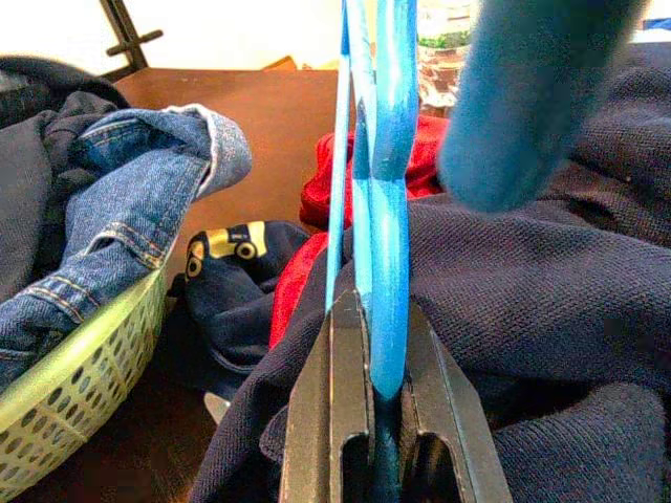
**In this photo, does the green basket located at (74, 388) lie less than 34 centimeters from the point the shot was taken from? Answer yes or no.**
Yes

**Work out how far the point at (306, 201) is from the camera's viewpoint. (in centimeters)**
Approx. 29.8 centimeters

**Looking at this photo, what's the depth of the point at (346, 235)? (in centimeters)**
Approx. 13.9 centimeters

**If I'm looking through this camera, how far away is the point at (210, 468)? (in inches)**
Approx. 4.2 inches

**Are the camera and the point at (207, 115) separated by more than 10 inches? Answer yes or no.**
No

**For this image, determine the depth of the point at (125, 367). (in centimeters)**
Approx. 19.3 centimeters

